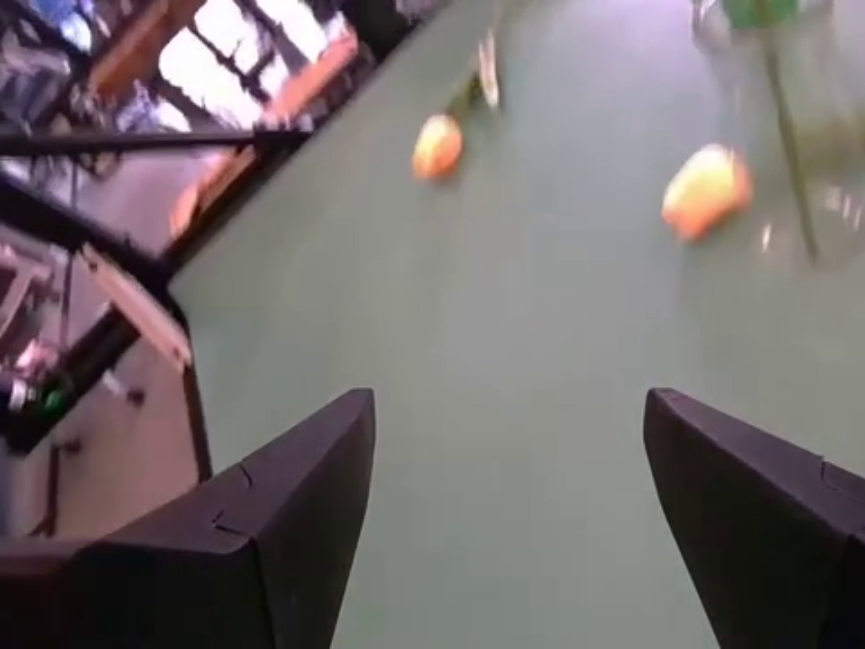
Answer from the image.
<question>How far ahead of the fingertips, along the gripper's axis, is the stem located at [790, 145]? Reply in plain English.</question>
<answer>The approach-axis offset between the TCP and the stem located at [790, 145] is 15.8 cm.</answer>
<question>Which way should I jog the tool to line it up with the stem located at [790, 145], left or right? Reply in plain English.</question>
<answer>Measured against the claw, the stem located at [790, 145] lies right.</answer>
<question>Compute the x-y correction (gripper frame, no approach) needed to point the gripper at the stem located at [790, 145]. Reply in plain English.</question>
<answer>The sideways and vertical offset from the gripper's axis to the stem located at [790, 145] is 12.3 cm to the right and 3.9 cm up.</answer>
